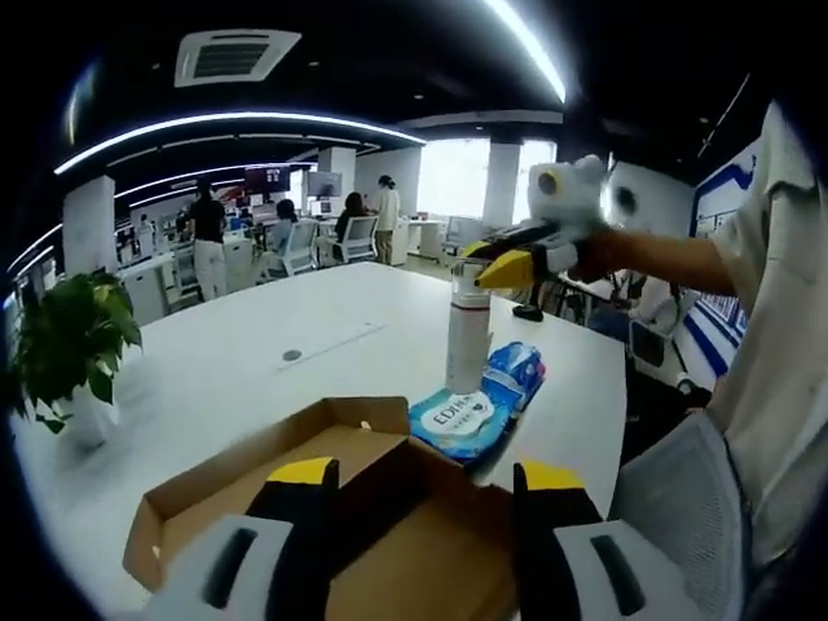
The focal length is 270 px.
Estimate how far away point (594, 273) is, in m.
0.272
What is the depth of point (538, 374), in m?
0.474
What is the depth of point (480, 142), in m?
3.850
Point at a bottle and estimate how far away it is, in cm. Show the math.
Pixel: (470, 337)
Opposite edges: (450, 326), (488, 328)
Apparent size = √((488 - 450)² + (328 - 326)²) = 38 px
Physical size ≈ 3.3 cm
Distance from the camera = focal length · physical size / apparent size = 270 · 3.3 / 38 = 23.4 cm
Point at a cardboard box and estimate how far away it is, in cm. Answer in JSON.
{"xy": [421, 550], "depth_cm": 21.2}
